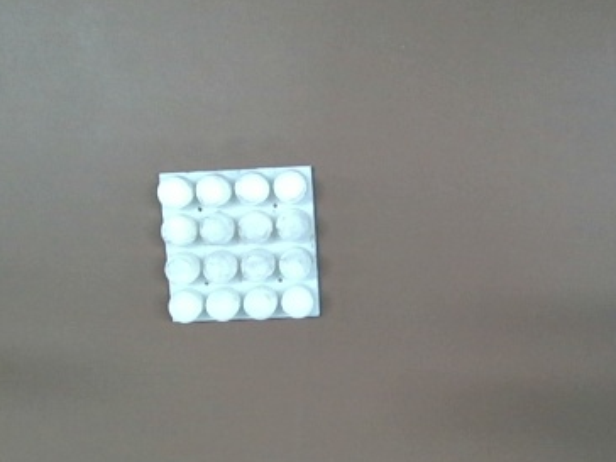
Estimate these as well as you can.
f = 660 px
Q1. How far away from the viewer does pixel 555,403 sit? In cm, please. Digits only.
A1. 55.4

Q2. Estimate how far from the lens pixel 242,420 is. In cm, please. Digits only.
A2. 58.3

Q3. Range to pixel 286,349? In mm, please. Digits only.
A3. 573

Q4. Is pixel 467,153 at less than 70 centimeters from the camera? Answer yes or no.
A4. yes

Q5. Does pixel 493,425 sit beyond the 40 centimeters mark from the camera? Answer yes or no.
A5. yes

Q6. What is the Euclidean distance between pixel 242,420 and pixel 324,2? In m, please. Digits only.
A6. 0.363

